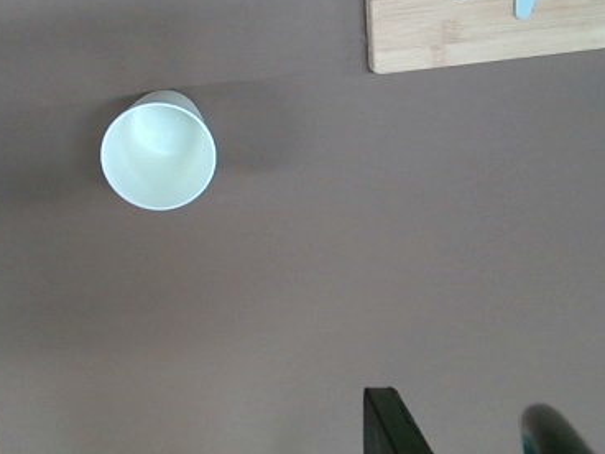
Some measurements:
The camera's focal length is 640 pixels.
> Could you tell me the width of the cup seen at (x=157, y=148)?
~84 mm
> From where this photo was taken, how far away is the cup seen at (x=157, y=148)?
~495 mm
